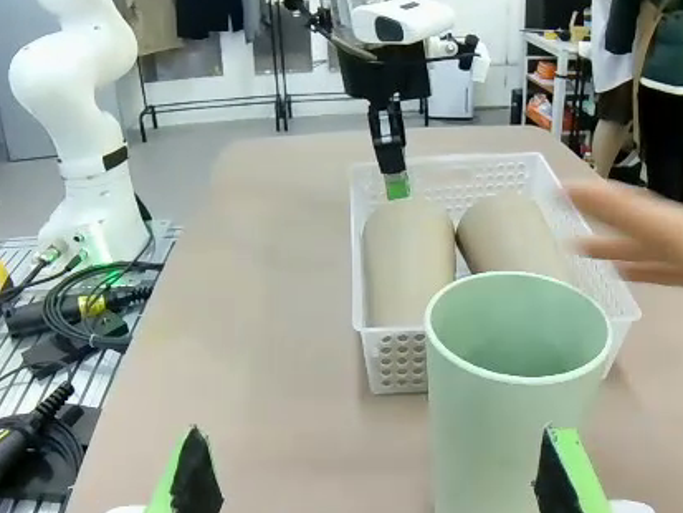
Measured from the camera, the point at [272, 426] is forty-three centimetres away.
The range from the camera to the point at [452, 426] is twenty-six centimetres.
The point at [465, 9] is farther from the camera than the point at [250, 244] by three hundred twenty-two centimetres.
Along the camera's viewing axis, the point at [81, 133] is eighty-two centimetres out.
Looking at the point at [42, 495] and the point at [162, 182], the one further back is the point at [162, 182].
